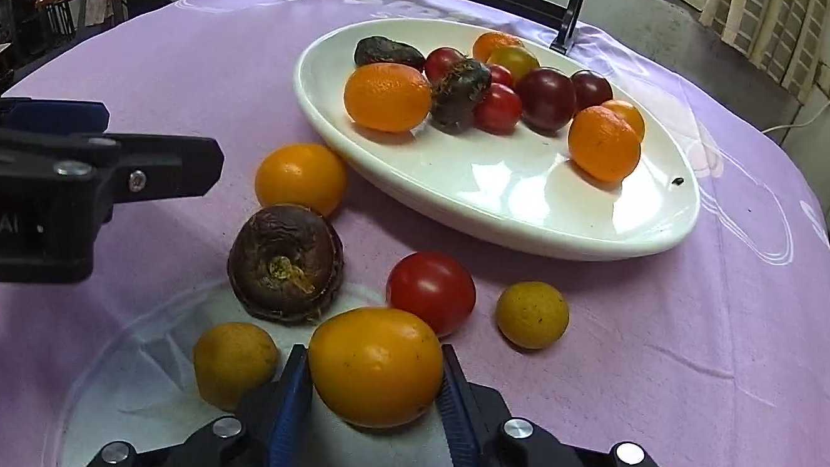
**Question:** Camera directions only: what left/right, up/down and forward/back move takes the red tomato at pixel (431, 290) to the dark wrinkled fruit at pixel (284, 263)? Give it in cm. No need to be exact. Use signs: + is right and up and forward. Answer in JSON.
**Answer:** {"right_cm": -5, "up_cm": 1, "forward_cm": 1}

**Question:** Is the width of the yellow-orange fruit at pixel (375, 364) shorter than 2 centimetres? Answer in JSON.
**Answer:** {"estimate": false}

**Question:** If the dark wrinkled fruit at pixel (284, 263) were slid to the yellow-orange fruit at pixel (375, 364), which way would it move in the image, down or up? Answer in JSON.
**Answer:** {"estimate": "down"}

